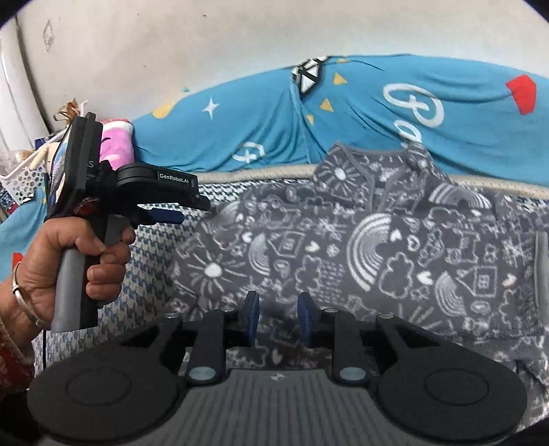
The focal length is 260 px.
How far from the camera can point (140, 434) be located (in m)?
0.033

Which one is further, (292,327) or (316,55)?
(316,55)

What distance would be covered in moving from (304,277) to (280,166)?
23.5 cm

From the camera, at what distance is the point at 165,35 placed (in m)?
0.431

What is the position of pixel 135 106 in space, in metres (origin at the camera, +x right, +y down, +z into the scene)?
(-0.442, -0.413, 0.635)

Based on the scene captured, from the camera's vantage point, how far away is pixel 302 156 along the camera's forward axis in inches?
15.30

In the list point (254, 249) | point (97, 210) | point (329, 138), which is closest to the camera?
point (97, 210)

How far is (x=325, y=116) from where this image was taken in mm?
340

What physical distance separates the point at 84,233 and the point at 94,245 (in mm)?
14

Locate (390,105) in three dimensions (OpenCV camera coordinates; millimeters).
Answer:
(152, -178, 285)

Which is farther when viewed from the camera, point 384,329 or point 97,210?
point 97,210

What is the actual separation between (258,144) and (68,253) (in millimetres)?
343

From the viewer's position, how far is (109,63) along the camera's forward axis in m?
0.551

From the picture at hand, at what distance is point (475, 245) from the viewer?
0.173 meters

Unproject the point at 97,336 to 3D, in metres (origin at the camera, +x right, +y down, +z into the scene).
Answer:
(-0.236, 0.129, 0.258)

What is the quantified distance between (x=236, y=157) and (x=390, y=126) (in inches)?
10.90

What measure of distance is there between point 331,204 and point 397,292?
137mm

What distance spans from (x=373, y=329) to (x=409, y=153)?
0.254 metres

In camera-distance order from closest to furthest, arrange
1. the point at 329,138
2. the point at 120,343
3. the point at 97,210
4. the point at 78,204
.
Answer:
the point at 120,343 → the point at 78,204 → the point at 97,210 → the point at 329,138

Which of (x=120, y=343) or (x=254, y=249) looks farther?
(x=254, y=249)

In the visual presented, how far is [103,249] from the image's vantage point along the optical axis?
0.578 feet

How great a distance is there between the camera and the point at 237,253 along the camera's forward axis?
26.4cm

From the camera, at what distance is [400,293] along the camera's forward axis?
183mm
